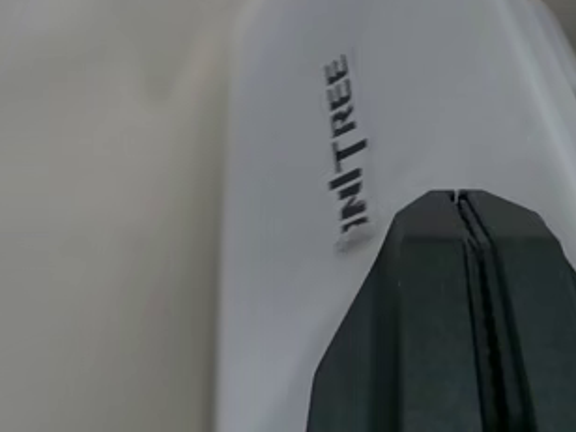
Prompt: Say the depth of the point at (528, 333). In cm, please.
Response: approximately 6.4 centimetres

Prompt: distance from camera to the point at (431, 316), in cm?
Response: approximately 6.7 centimetres

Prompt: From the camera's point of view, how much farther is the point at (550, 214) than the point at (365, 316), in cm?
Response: approximately 3.0 centimetres

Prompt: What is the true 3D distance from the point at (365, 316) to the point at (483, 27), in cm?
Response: approximately 7.6 centimetres

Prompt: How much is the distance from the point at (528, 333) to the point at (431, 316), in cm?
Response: approximately 0.9 centimetres

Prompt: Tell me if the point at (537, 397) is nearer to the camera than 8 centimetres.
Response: yep

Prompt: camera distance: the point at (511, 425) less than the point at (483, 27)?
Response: yep

